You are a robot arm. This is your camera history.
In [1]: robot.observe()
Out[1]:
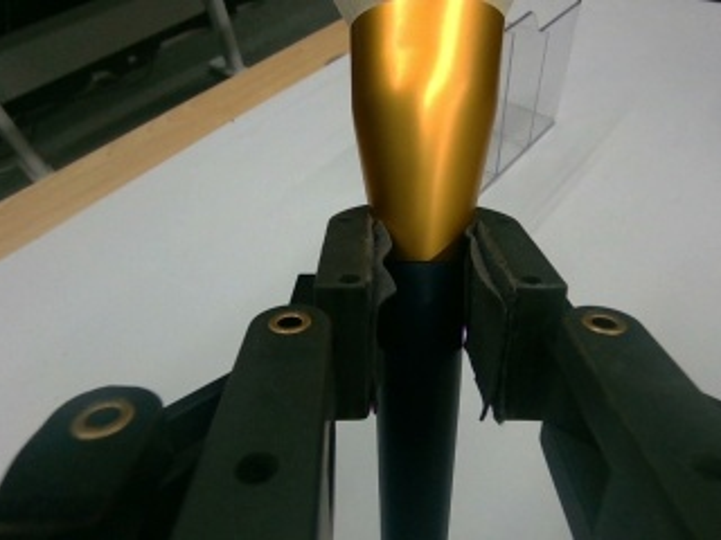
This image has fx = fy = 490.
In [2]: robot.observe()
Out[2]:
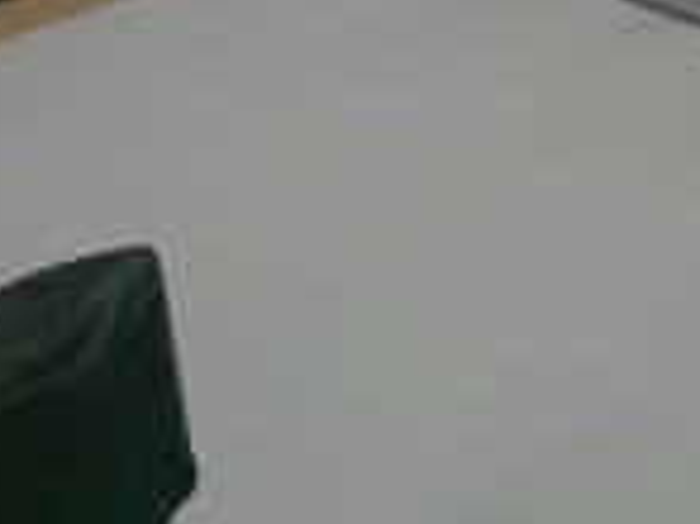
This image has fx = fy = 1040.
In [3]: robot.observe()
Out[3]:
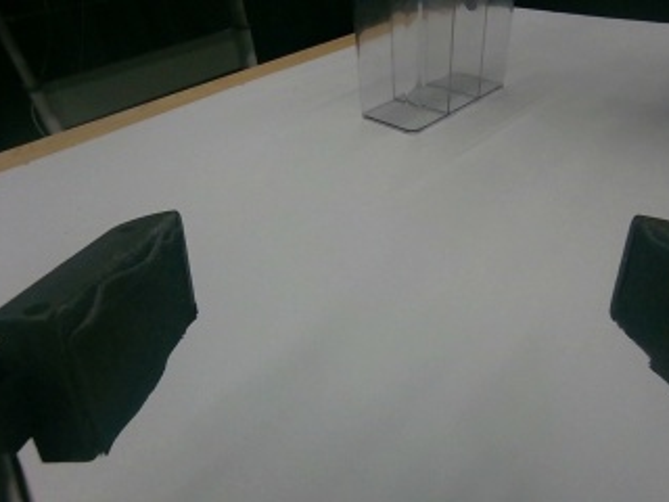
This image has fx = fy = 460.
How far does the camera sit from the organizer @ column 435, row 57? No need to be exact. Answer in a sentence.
I'd say 321 millimetres.
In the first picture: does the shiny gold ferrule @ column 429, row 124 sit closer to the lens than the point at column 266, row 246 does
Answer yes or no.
yes
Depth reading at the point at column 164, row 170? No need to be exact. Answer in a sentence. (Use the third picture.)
I'd say 344 millimetres.
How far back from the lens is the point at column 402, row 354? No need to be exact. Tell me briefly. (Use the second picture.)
236 millimetres or so.
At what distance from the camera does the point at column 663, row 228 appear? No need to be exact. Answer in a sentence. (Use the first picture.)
The point at column 663, row 228 sits about 277 millimetres away.
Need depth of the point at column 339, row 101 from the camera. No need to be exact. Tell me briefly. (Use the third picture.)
Close to 416 millimetres.
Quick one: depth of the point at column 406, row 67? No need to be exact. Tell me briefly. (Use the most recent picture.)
Estimated at 326 millimetres.
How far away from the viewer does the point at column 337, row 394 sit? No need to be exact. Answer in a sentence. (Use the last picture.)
It's 177 millimetres away.
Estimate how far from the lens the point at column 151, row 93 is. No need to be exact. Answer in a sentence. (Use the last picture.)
The point at column 151, row 93 sits about 1718 millimetres away.
